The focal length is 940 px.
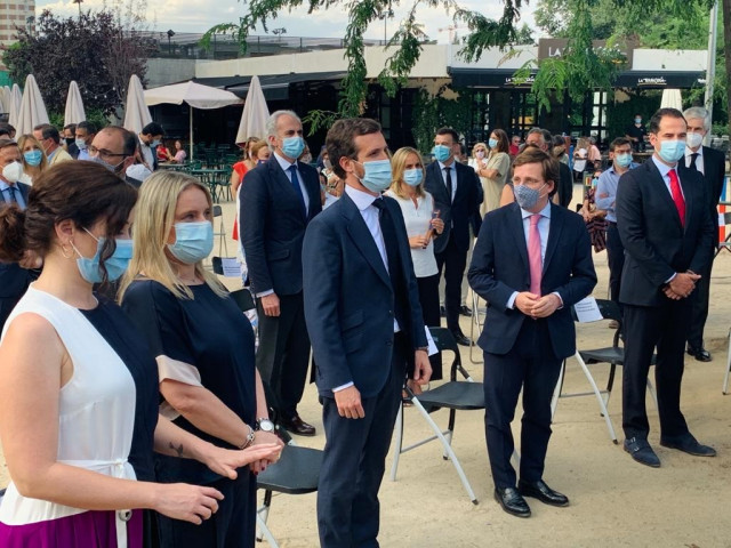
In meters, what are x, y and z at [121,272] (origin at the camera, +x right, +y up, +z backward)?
(-0.65, 0.00, -2.51)

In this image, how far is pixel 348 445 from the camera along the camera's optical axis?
4.04 m

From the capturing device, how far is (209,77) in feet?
136

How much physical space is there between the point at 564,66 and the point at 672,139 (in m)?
0.95

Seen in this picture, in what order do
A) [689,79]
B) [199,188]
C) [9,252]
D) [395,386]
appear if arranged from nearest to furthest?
[9,252], [199,188], [395,386], [689,79]

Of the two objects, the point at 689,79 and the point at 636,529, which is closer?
the point at 636,529

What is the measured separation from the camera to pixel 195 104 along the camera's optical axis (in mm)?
25984

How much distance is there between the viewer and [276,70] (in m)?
37.6

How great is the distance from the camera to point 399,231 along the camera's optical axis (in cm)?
420

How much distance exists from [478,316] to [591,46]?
3.49 metres

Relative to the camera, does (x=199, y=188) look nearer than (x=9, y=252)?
No

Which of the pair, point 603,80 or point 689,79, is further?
point 689,79

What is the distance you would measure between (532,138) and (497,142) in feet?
4.14

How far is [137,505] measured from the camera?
2.29 meters

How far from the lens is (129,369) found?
2400mm

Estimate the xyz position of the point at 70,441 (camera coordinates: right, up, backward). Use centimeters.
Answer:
(-72, -41, -229)

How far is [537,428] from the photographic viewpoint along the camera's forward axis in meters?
5.18

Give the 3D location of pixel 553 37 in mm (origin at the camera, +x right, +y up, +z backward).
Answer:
(1522, 1920, -7578)

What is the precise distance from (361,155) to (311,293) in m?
0.66

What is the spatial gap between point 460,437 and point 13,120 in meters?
15.8

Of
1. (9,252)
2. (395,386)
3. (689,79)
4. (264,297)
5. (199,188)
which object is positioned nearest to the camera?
(9,252)

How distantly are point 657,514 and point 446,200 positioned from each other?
4.26 meters

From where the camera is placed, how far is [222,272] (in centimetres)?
719
